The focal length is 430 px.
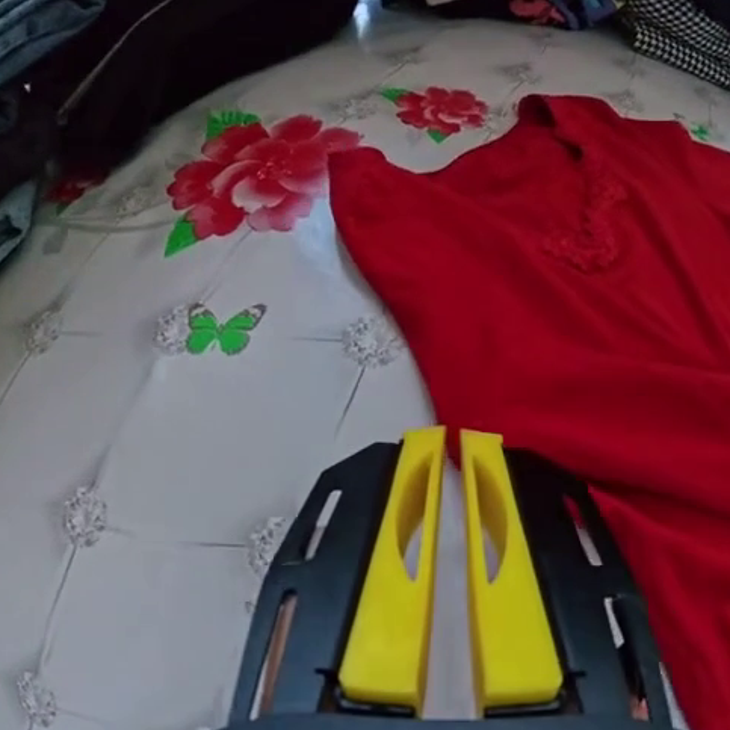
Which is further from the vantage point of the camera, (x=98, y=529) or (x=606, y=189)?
(x=606, y=189)

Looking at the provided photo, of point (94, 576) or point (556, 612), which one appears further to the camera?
point (94, 576)

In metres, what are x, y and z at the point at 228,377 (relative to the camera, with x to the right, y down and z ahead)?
(-0.084, 0.006, 0.259)

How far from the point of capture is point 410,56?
0.424m

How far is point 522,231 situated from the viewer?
0.955ft

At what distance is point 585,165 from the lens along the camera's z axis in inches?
12.67

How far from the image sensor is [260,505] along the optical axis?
0.225 m

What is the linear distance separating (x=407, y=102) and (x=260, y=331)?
10.83 inches

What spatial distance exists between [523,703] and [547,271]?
265 mm

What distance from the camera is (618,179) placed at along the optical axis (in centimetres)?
31.3

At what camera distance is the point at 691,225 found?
29.0cm

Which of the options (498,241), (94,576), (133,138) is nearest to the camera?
(94,576)

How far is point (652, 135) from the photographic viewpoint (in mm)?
343

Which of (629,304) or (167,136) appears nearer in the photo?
(629,304)

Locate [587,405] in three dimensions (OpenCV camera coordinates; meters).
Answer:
(0.131, 0.022, 0.228)

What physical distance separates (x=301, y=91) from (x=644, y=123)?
35.4 centimetres

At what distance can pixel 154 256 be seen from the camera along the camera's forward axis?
0.307 m

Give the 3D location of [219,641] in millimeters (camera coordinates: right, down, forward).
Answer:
(-86, 142, 194)

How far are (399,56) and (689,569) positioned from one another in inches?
21.83

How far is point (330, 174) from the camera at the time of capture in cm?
31.0

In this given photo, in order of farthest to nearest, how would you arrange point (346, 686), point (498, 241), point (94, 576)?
point (498, 241) → point (94, 576) → point (346, 686)

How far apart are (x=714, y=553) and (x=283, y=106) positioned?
1.670 ft

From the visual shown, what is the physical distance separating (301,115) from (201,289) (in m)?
0.204
